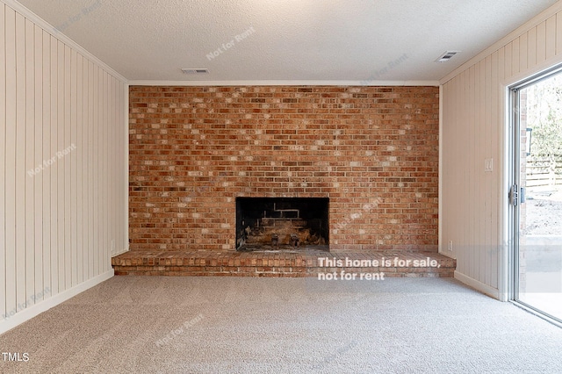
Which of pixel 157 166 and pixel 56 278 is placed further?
pixel 157 166

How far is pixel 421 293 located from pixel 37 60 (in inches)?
164

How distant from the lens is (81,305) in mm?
3217

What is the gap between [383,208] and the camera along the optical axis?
477cm

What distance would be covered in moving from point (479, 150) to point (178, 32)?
325 cm

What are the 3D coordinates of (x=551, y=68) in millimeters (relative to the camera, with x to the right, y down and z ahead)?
(2194, -960, 2875)

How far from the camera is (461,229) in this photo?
13.7ft

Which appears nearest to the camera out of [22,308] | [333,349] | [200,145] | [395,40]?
[333,349]

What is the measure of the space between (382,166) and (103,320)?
12.0 feet

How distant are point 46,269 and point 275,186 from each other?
2.71 metres

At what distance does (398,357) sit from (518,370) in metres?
0.68

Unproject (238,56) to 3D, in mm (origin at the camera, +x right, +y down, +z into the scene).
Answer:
(-459, -1405, 3812)

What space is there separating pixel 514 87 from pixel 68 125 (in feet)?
14.0

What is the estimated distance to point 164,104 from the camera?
4.76 meters

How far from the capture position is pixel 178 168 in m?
4.77

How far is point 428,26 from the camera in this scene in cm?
306

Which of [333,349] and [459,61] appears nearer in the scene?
[333,349]

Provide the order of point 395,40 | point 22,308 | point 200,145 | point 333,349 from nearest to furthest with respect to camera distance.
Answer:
point 333,349, point 22,308, point 395,40, point 200,145

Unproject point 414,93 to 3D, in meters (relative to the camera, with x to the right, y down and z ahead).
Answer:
(1.80, -1.26, 4.75)

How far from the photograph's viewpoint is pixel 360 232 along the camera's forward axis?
4.77 meters

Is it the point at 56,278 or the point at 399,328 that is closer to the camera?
the point at 399,328

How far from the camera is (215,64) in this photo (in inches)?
160

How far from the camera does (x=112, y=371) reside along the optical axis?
208 centimetres
